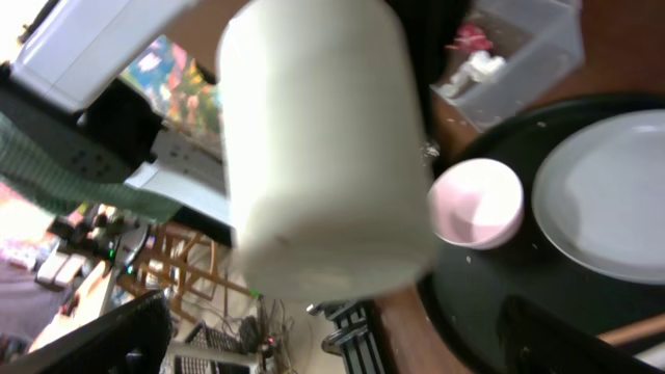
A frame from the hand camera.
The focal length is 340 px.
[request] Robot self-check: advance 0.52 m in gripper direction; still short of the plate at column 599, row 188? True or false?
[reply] False
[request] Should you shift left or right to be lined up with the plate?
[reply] right
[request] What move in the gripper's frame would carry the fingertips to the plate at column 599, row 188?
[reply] Right: 0.299 m, then down: 0.086 m, then forward: 0.268 m
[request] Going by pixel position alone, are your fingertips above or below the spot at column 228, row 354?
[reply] Above
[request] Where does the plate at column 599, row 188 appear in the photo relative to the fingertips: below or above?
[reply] Above
